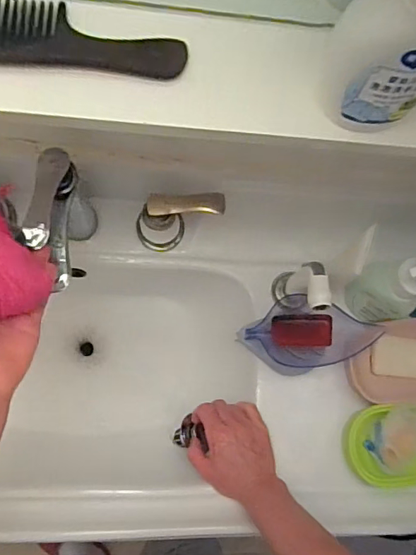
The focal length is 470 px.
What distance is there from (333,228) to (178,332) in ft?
0.95

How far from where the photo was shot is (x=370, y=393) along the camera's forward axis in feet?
1.96

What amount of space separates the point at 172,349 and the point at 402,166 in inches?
16.62

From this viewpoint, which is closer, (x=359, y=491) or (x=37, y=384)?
(x=359, y=491)

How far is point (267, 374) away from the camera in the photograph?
633 millimetres

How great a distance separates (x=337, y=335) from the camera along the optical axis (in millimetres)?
585

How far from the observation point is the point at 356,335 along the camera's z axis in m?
0.58

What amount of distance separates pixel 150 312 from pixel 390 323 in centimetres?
35.0

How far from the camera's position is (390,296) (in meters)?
0.60

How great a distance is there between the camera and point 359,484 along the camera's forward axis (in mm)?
574

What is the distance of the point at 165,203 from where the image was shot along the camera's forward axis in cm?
57.5

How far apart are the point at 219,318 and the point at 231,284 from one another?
53 mm

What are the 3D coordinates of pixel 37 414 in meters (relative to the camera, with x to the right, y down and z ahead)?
(-0.274, 0.222, 0.727)

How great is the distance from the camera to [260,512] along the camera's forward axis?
486mm

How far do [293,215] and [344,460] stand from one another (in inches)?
14.61

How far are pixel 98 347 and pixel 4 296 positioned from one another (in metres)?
0.37

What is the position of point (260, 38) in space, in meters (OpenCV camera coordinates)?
(0.039, -0.167, 0.373)

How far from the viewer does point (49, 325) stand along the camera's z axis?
734 mm

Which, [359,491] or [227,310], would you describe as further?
[227,310]

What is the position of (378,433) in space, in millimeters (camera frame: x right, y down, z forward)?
(222, 205, 579)
